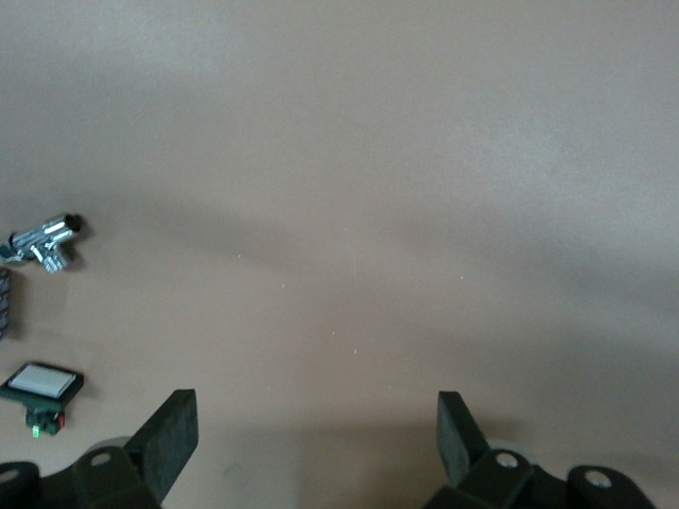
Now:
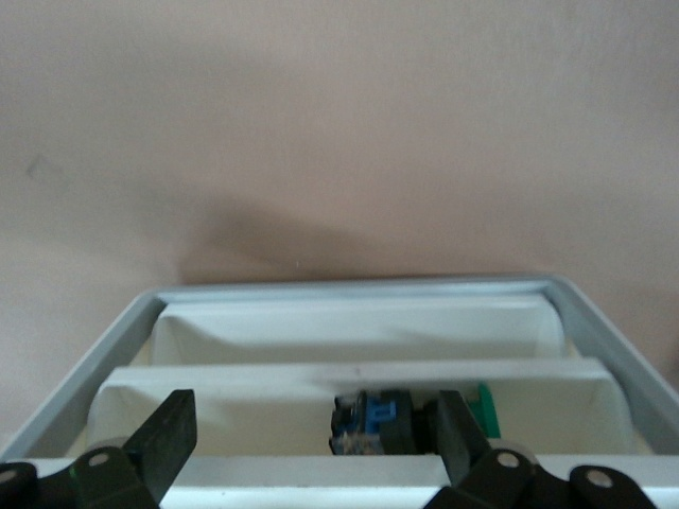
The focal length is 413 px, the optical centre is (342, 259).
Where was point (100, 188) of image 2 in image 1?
[274, 481]
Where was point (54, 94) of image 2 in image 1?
[258, 434]
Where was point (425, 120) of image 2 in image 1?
hidden
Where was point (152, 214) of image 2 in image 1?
[306, 495]
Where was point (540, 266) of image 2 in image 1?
out of view
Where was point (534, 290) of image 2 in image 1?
out of view
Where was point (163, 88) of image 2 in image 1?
[330, 431]
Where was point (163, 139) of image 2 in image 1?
[324, 456]
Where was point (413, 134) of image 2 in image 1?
hidden
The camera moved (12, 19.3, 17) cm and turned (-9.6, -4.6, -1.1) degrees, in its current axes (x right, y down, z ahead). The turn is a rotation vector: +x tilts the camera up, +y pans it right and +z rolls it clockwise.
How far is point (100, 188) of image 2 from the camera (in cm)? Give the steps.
Match in image 1: (274, 481)
Lens distortion: small
Without the rotation = (274, 481) rotated by (9.6, 4.6, 1.1) degrees = (308, 396)
Disparity in x = 308 - 100 = 208 px
Pixels from centre = 308 - 342 = -34 px
Depth = (focal length * move right - pixels from centre * move ahead) / disparity = (413 * 12 - (-34) * 17) / 208 = (4956 - (-578)) / 208 = 5534 / 208 = 26.6 cm
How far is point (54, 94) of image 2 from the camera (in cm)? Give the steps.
Match in image 1: (258, 434)
Lens distortion: small
Without the rotation = (258, 434) rotated by (9.6, 4.6, 1.1) degrees = (293, 354)
Disparity in y = 354 - 94 = 260 px
Pixels from centre = 354 - 259 = 95 px
Depth = (focal length * move down - pixels from centre * move ahead) / disparity = (413 * 19.3 - 95 * 17) / 260 = (7970.9 - 1615) / 260 = 6355.9 / 260 = 24.4 cm
